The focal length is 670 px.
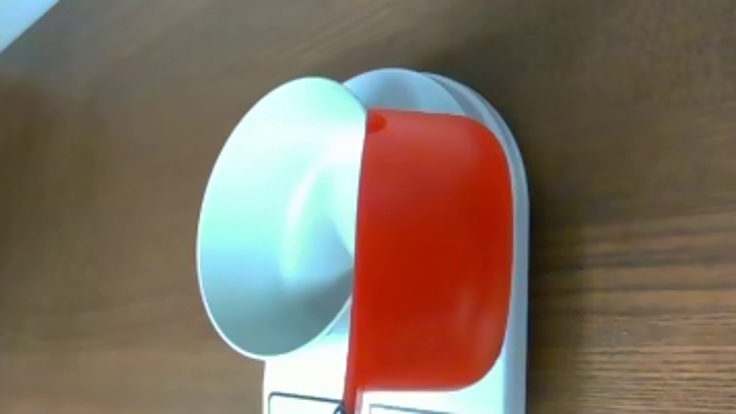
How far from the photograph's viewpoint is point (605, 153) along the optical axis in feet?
0.919

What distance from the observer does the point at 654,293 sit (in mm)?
254

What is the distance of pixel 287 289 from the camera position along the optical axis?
325mm

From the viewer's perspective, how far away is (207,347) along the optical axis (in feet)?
1.463

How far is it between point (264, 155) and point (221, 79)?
204 mm

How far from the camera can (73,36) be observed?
2.458 ft

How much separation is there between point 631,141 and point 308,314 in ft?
0.524

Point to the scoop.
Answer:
[427, 254]

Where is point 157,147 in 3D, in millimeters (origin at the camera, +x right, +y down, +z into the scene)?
(-175, -50, 555)

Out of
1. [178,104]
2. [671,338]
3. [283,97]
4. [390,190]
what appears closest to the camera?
[390,190]

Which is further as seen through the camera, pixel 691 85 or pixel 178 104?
pixel 178 104

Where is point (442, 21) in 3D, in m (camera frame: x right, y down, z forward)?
(0.040, -0.100, 0.361)

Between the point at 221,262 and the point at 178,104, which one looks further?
the point at 178,104

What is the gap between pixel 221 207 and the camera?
0.325 metres

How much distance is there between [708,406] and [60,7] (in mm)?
815

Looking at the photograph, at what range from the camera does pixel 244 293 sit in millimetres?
315

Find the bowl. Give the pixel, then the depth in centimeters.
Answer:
(285, 213), 34.1 centimeters

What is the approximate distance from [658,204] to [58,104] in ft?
2.192

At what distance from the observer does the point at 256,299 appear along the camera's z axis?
0.315m
